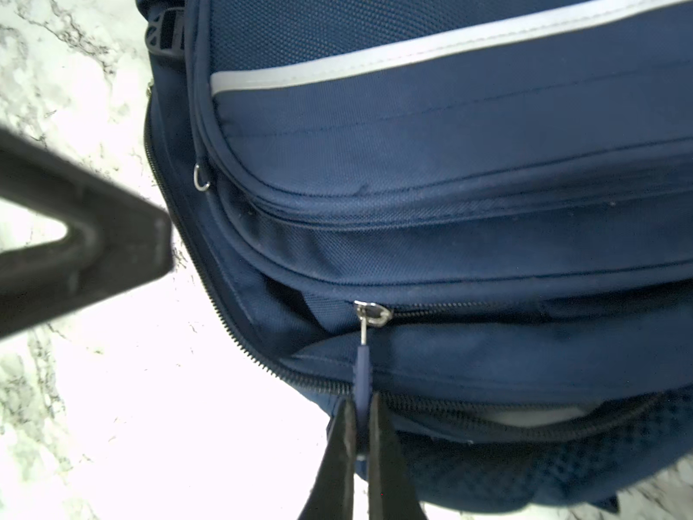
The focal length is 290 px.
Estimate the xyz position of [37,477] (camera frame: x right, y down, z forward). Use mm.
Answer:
(-177, 117, 182)

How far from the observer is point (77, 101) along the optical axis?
22.7cm

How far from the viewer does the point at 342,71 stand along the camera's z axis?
0.098m

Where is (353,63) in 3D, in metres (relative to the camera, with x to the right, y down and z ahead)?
(0.003, -0.061, 0.097)

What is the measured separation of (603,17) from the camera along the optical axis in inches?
2.88

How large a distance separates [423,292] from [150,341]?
16.9cm

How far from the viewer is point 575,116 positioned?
0.074m

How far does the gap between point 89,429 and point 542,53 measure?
27.0 centimetres

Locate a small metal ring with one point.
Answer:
[201, 176]

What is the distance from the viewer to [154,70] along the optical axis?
0.148 m

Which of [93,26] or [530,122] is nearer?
[530,122]

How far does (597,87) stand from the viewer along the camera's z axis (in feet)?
0.241

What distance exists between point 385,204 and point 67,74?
0.948 ft

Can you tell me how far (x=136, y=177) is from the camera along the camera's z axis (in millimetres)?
204

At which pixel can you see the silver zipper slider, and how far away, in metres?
(371, 313), 0.110 metres

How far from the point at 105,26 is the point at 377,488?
1.098 feet

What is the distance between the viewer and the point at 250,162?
106 millimetres

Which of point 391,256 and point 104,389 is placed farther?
point 104,389

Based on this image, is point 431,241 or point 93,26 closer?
point 431,241
